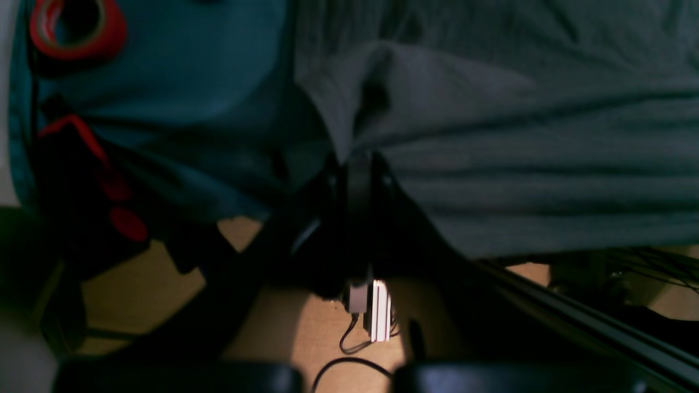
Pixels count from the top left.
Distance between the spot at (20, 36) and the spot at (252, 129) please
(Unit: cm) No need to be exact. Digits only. 13
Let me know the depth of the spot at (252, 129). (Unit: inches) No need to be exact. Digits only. 7
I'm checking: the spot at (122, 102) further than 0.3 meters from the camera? No.
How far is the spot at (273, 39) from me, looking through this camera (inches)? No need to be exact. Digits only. 7
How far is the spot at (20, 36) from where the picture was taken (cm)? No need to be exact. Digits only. 16
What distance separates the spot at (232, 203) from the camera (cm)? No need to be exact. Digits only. 17
